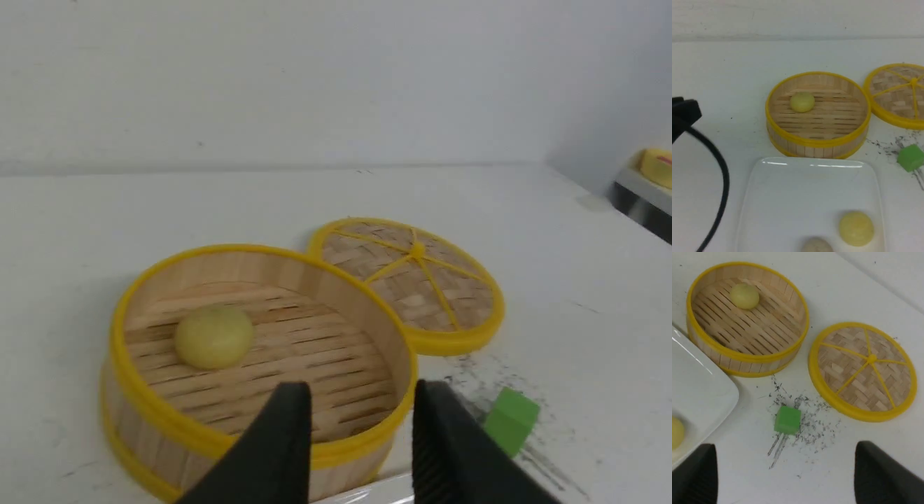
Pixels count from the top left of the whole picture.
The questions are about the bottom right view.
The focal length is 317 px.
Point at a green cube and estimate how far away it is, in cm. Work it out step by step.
Position in the image: (787, 419)
Opposite edges: (785, 434), (791, 407)
Apparent size = √((791 - 785)² + (434 - 407)²) = 28 px
Physical size ≈ 4.3 cm
Distance from the camera = focal length × physical size / apparent size = 317 × 4.3 / 28 = 48.7 cm
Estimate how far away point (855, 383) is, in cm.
52.9
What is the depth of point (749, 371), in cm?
51.5
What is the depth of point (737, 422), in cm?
49.8
